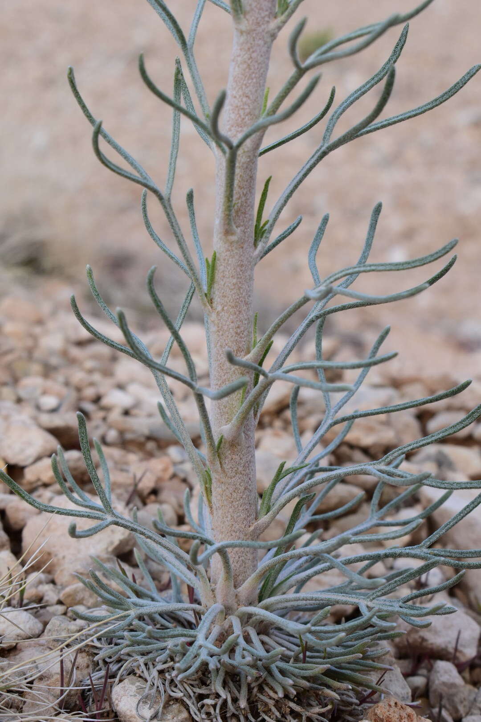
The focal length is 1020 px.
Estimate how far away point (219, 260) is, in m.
0.36
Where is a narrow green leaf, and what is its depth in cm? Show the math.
Position in the image: (261, 211)
Endpoints: (254, 245), (270, 175)
Apparent span = sqrt((270 - 254)**2 + (245 - 175)**2) = 72 px
Real span ~ 2.6 cm
Distance from the camera = focal length * real span / apparent span = 1020 * 2.6 / 72 = 36.8 cm
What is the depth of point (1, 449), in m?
0.53
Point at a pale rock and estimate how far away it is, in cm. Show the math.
Position in the image: (69, 547)
Endpoints: (23, 543), (132, 538)
Apparent span = sqrt((132 - 23)**2 + (543 - 538)**2) = 109 px
Real span ~ 5.0 cm
Distance from the camera = focal length * real span / apparent span = 1020 * 5.0 / 109 = 46.8 cm
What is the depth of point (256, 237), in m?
0.37
